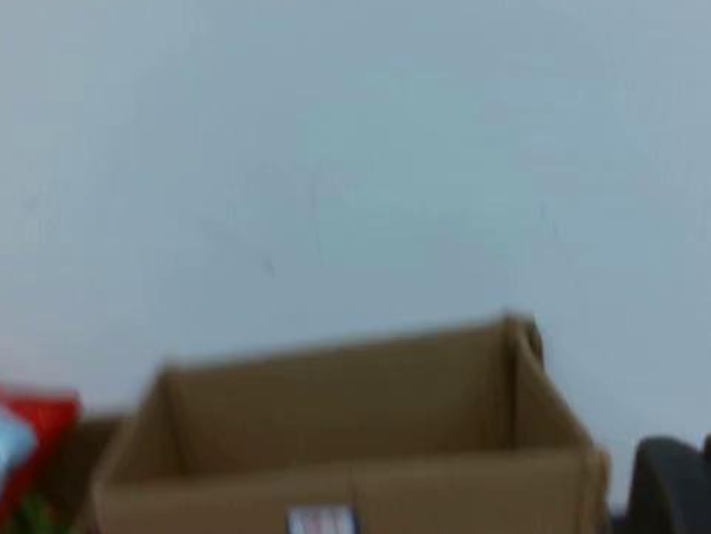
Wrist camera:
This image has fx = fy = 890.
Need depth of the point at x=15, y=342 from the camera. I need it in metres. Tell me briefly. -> Depth: 0.683m.
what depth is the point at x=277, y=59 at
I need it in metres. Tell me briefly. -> Roughly 0.581m from the viewpoint.
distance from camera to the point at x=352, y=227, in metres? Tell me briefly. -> Depth: 0.630m.
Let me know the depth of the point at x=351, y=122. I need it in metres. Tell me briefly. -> It's roughly 0.597m from the lens.
